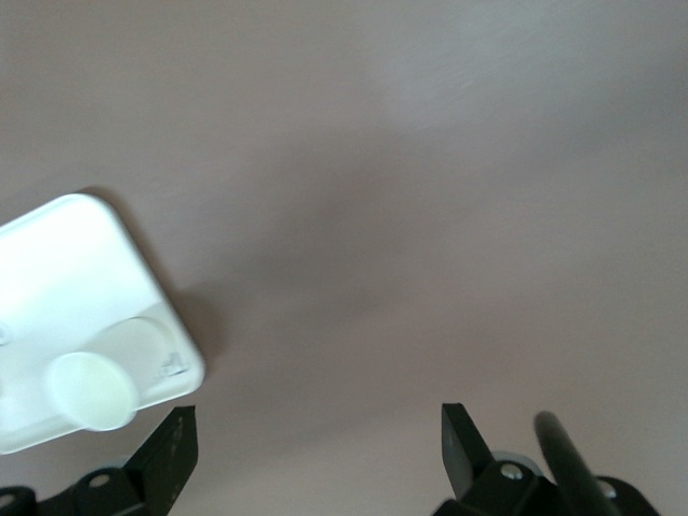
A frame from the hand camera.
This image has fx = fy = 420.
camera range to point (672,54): 29.1 cm.
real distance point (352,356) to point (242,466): 19.2 cm.
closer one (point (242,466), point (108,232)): Point (108,232).
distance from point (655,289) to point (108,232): 47.8 cm.
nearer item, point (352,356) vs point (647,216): Point (647,216).
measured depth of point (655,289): 34.6 cm.
